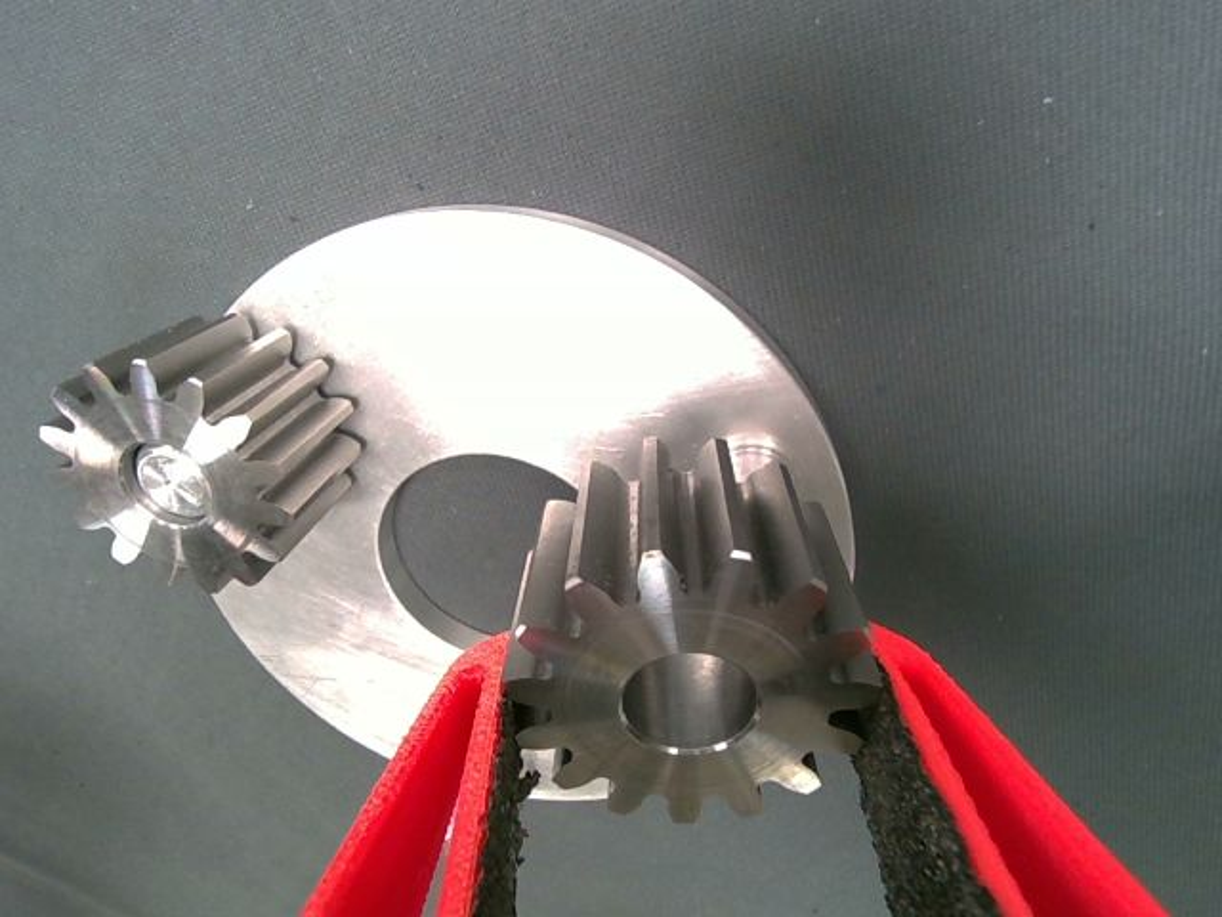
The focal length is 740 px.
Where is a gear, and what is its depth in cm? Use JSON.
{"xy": [701, 621], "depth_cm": 7.7}
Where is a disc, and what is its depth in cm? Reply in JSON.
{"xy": [524, 335], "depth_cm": 12.7}
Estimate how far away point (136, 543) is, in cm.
12.1
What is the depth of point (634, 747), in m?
0.086
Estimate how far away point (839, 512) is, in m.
0.135
